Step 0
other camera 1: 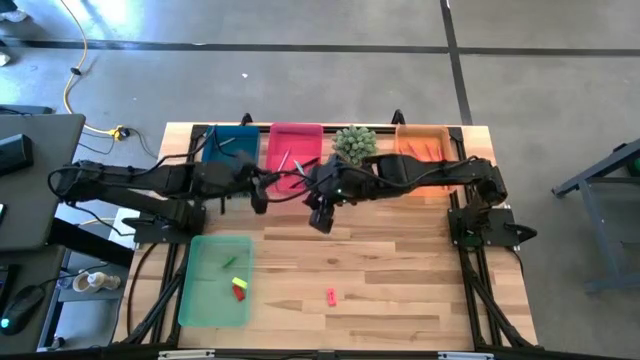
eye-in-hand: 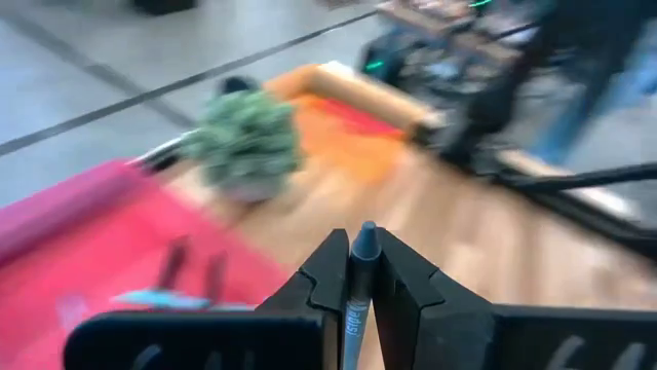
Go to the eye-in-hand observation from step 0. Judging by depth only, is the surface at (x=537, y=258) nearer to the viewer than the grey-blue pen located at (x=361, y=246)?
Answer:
nope
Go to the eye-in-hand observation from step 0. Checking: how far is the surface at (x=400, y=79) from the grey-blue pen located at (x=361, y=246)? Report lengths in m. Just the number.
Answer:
2.929
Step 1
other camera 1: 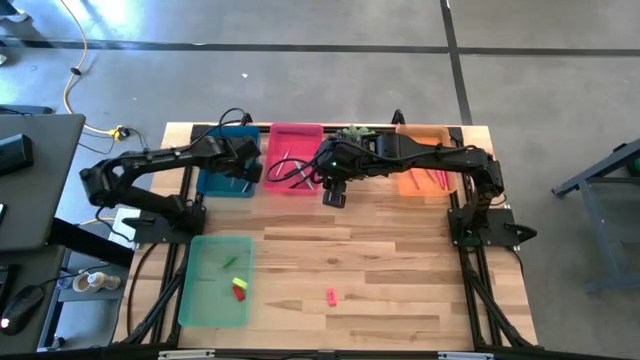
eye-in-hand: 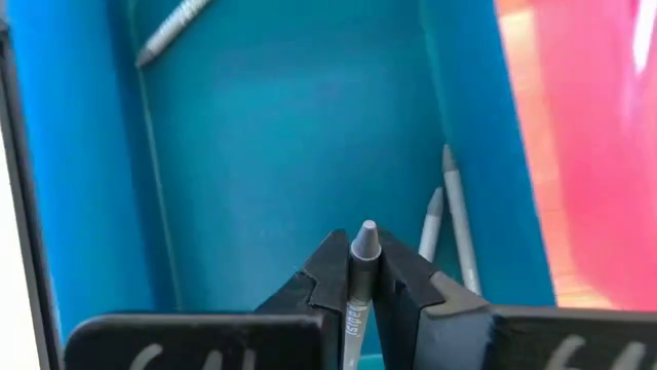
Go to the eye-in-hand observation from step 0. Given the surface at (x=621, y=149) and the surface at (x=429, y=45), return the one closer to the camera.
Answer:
surface at (x=429, y=45)
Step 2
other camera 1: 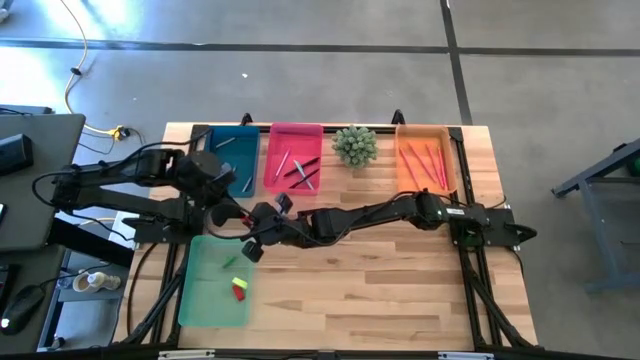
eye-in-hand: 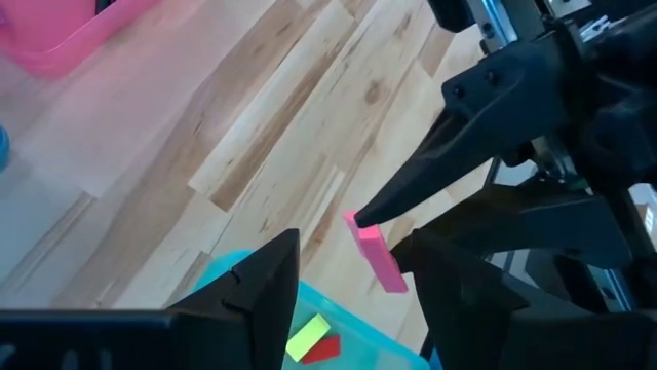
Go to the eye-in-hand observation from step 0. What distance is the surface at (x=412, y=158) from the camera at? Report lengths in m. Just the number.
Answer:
0.651
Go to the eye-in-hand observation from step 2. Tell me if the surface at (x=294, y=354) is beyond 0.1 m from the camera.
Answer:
yep
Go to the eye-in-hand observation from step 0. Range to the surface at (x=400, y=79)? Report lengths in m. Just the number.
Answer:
2.812
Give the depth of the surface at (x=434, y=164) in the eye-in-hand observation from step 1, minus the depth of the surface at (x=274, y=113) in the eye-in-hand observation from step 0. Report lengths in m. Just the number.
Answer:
-0.221
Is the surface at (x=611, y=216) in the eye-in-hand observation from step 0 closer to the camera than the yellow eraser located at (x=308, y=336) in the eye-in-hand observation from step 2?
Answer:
nope
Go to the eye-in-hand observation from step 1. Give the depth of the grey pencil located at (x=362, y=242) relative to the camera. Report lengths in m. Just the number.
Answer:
0.089
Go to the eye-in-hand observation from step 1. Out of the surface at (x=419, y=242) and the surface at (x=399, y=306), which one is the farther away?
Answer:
surface at (x=419, y=242)
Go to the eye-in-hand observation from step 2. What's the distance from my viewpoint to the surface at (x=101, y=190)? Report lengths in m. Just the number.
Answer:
0.257
